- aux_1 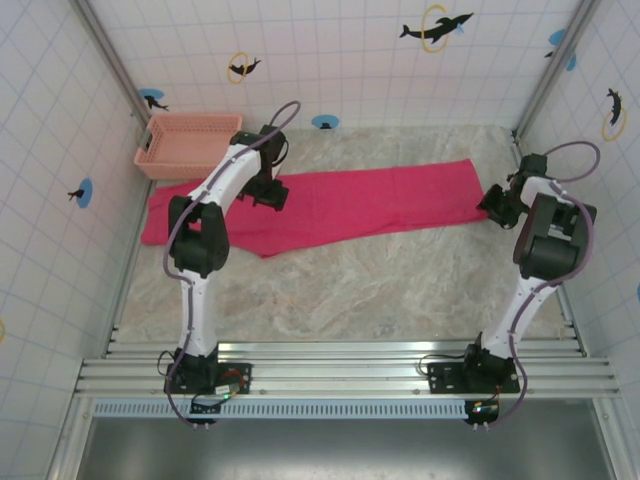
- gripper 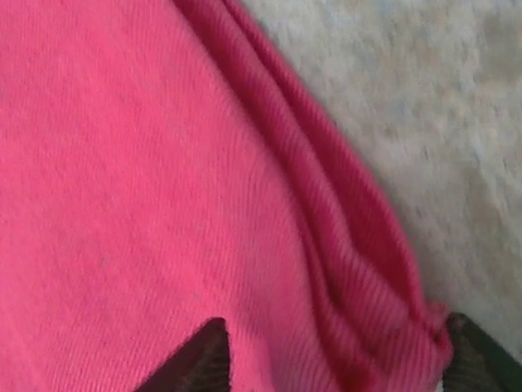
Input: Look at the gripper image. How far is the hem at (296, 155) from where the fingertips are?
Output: approx 3.7 centimeters
